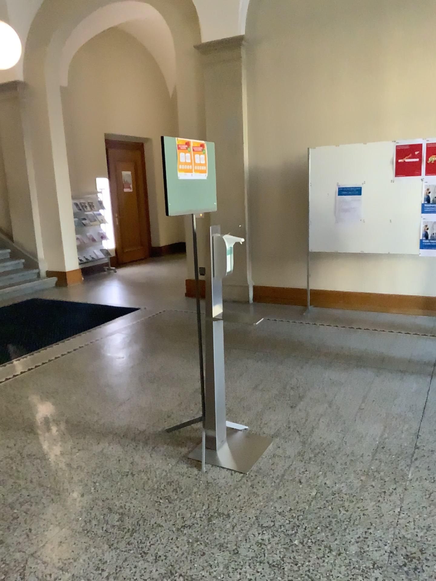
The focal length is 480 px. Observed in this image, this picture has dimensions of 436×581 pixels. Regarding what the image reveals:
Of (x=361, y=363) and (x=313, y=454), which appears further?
(x=361, y=363)

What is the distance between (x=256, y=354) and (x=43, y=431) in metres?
1.98

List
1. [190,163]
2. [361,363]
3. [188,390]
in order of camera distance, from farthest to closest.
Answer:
[361,363]
[188,390]
[190,163]

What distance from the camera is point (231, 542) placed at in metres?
2.14

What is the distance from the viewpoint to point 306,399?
3498 millimetres

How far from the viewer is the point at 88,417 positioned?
11.0ft

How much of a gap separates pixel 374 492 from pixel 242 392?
1.35 metres

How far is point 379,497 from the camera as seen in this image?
7.91ft

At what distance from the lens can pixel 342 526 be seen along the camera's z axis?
2211 mm

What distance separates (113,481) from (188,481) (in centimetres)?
41

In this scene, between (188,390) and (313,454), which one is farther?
(188,390)

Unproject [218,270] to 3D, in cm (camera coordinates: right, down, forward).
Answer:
(1, -8, 264)

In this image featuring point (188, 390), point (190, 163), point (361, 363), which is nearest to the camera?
point (190, 163)

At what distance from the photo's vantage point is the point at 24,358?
4527 millimetres

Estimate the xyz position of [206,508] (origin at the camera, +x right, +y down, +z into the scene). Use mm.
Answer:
(-51, 1097, 2371)

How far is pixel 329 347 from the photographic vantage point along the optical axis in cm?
457

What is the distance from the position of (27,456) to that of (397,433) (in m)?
2.25

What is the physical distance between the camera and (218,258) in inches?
104

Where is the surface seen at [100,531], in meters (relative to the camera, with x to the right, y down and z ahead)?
(-0.54, 1.14, 2.24)

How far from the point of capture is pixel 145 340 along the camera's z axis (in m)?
4.97

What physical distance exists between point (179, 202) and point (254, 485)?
158 cm

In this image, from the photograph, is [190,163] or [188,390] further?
[188,390]

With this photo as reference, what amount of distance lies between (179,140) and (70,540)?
205 centimetres
